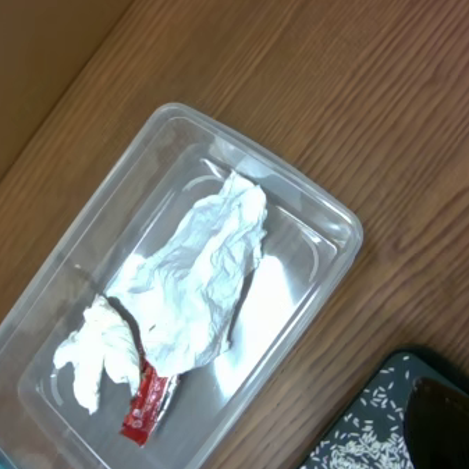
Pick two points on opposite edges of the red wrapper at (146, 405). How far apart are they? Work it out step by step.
True size: about 5.7 cm
Opposite edges: (133, 441), (158, 377)
Apparent size = sqrt((158 - 133)^2 + (441 - 377)^2) = 69 px
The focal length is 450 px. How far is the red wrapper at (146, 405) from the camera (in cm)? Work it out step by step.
Depth = focal length * true size / apparent size = 450 * 5.7 / 69 = 37.2 cm
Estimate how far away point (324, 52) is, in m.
0.428
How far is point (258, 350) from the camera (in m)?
0.402
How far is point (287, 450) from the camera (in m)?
0.382
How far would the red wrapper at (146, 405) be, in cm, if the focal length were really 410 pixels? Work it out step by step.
Depth = focal length * true size / apparent size = 410 * 5.7 / 69 = 33.9 cm
